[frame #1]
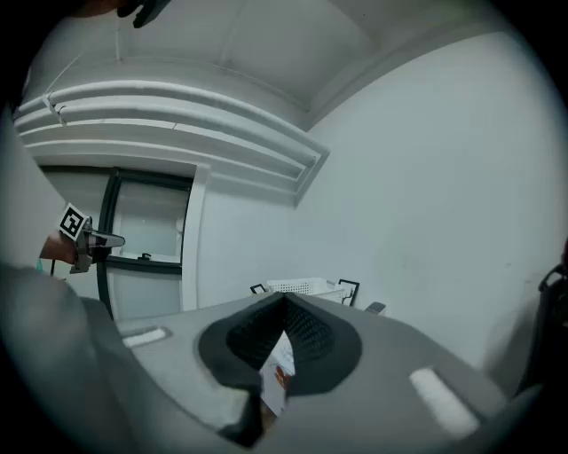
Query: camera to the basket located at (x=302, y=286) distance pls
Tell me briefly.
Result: Roughly 80.2 centimeters from the viewpoint.
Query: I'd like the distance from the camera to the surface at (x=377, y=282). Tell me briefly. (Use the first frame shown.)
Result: About 69.4 centimeters from the camera.
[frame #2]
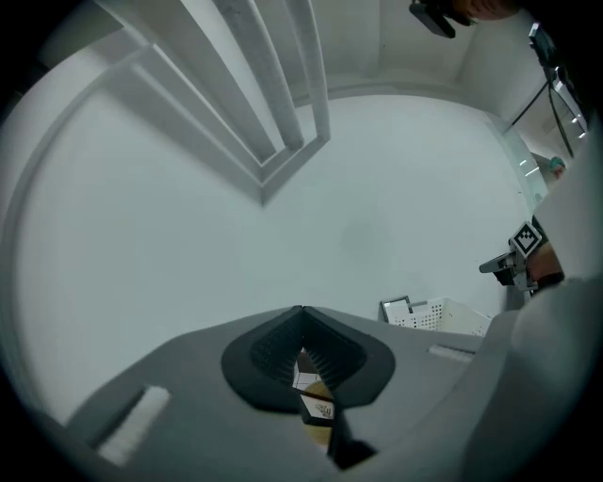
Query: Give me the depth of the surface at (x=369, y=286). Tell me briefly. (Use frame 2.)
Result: 70.3 centimeters from the camera.
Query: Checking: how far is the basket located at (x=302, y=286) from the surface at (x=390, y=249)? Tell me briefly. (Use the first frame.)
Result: Around 58.8 centimeters, point to point.
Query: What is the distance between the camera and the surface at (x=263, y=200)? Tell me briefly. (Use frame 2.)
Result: Roughly 94.8 centimeters from the viewpoint.
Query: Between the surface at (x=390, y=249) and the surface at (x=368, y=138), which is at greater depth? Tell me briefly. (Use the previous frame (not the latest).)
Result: Probably the surface at (x=368, y=138).
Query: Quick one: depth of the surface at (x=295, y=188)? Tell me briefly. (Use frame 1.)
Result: Looks like 159.5 centimeters.
